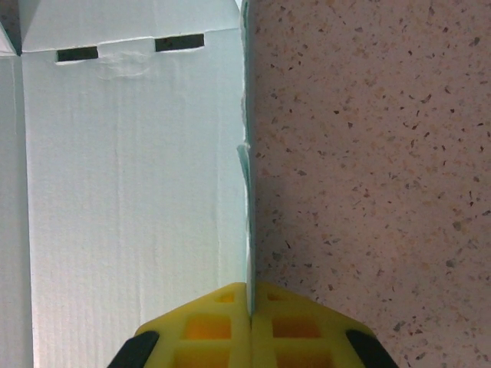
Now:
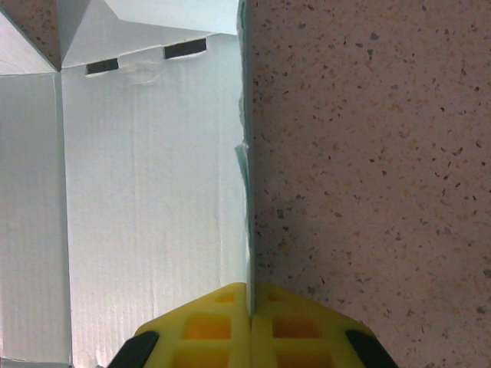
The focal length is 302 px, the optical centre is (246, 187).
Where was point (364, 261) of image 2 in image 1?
[347, 247]
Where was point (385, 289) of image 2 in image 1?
[367, 274]
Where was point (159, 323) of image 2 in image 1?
on the gripper
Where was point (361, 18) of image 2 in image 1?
out of view
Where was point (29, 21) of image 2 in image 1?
out of view
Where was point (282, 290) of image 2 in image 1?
on the gripper
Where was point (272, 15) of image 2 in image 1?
out of view
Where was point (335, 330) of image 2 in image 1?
on the gripper
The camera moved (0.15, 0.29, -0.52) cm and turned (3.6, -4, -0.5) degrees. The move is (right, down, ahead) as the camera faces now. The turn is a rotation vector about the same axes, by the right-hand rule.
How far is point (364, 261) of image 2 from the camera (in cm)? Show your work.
Same point in image 1: (347, 247)
Lens distortion: small
Corrected for the turn = (347, 247) rotated by (-3.6, 4, 0.5) degrees = (372, 270)
Parallax in y = 270 - 261 = 9 px, too small to triangulate
Estimated depth: about 14.6 cm
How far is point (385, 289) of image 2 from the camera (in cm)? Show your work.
Same point in image 1: (367, 274)
Lens distortion: small
Corrected for the turn = (367, 274) rotated by (-3.6, 4, 0.5) degrees = (394, 299)
Parallax in y = 299 - 289 = 10 px
Pixels from centre = 299 - 187 = 112 px
Depth = (focal length * move down - pixels from centre * move ahead) / parallax = (302 * 0.29 - 112 * (-0.52)) / 10 = (87.58 - (-58.24)) / 10 = 145.82 / 10 = 14.6 cm
